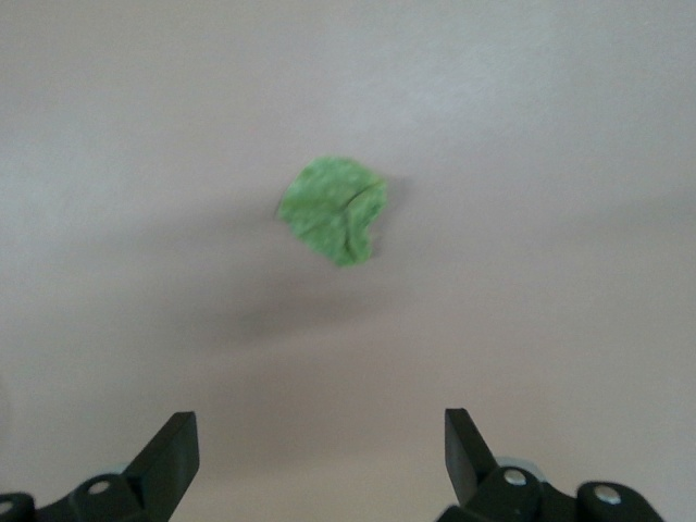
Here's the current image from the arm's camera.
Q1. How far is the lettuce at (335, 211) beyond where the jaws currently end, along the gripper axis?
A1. 0.251 m

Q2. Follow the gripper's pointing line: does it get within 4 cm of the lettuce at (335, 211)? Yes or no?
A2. no

